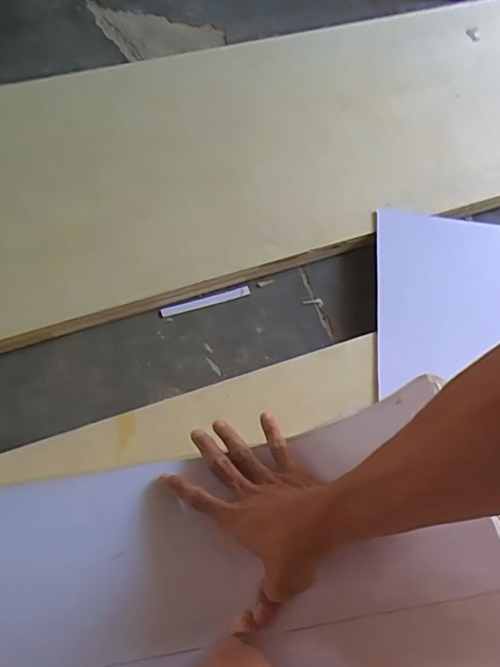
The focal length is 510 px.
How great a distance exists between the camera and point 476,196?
105.5 cm

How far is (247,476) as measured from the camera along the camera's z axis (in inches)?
18.12

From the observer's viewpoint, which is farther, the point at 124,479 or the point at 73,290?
the point at 73,290

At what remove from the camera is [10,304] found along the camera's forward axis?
99.6cm

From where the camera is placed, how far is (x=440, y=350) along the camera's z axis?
1.048 m

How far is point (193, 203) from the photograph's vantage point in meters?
1.056

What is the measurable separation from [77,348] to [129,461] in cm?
20.6

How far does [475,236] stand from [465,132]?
0.307 meters

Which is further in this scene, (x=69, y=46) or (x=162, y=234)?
(x=69, y=46)

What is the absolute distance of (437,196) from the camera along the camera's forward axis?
41.51 inches

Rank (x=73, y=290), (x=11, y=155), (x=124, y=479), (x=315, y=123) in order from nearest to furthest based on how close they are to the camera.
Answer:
(x=124, y=479), (x=11, y=155), (x=73, y=290), (x=315, y=123)

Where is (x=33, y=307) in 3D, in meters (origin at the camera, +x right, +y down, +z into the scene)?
(-0.434, -0.051, 1.017)

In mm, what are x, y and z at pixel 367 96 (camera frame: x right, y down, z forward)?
(265, -536, 1175)

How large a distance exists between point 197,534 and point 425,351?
73.6 centimetres

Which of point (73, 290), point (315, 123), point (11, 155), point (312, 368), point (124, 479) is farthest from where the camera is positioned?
point (315, 123)

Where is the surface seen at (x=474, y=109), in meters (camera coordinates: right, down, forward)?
(0.518, -0.518, 1.202)

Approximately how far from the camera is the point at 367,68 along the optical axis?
3.947ft

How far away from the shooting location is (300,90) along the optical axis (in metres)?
1.161

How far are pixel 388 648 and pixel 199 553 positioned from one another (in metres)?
0.167

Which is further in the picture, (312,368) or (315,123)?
(315,123)

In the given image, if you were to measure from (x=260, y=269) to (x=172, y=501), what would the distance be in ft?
1.715

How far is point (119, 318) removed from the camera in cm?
84.7

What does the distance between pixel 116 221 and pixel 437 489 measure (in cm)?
86.3
